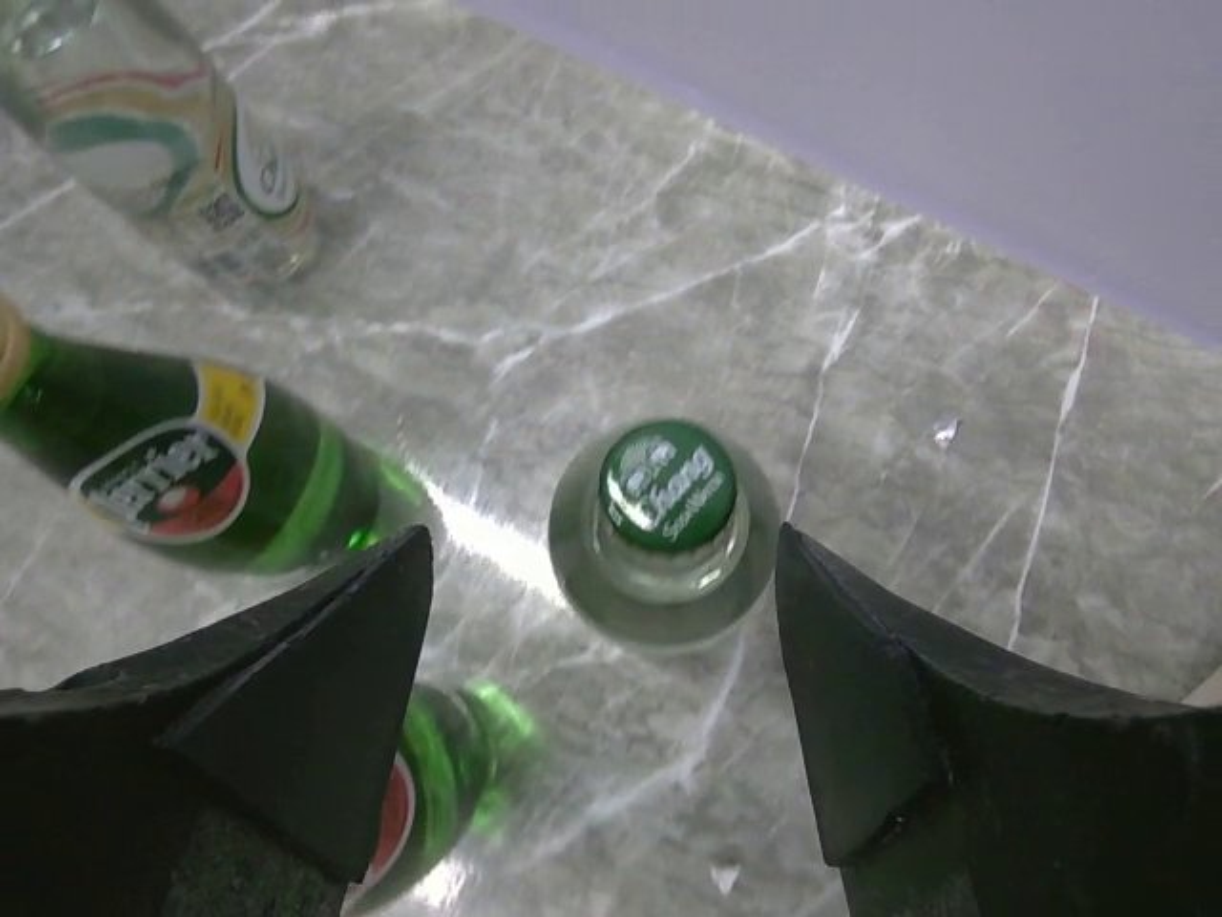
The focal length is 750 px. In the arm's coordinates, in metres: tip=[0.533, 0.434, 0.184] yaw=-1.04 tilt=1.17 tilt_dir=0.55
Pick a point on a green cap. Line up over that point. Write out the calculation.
Green cap: pixel (669, 486)
Spot straight below the gripper: (599, 550)
Error right in the picture ≈ 0.014 m
Error up in the picture ≈ 0.010 m
Picture right, in the arm's axes = (cos(yaw), sin(yaw)) = (cos(-1.04), sin(-1.04)) = (0.506, -0.862)
Picture up, in the arm's axes = (-sin(yaw), cos(yaw)) = (0.862, 0.506)
Move = error right × picture right + error up × picture up = 0.014 × (0.506, -0.862) + 0.010 × (0.862, 0.506) = (0.016, -0.007) m
Goal = tip + move = (0.533, 0.434) + (0.016, -0.007) = (0.549, 0.427) m
Length of the move = √(0.016² + (-0.007)²) = 0.017 m
Lined up already (within 0.02 m)? 0.017 < 0.02, so yes
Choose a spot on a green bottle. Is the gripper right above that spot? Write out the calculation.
Green bottle: pixel (210, 467)
Spot straight below the gripper: (599, 550)
Error right in the picture ≈ -0.110 m
Error up in the picture ≈ 0.030 m
Picture right, in the arm's axes = (cos(yaw), sin(yaw)) = (cos(-1.04), sin(-1.04)) = (0.506, -0.862)
Picture up, in the arm's axes = (-sin(yaw), cos(yaw)) = (0.862, 0.506)
Move = error right × picture right + error up × picture up = -0.110 × (0.506, -0.862) + 0.030 × (0.862, 0.506) = (-0.030, 0.110) m
Goal = tip + move = (0.533, 0.434) + (-0.030, 0.110) = (0.503, 0.544) m
Length of the move = √((-0.030)² + 0.110²) = 0.114 m
Lined up (within 0.02 m)? 0.114 ≥ 0.02, so no
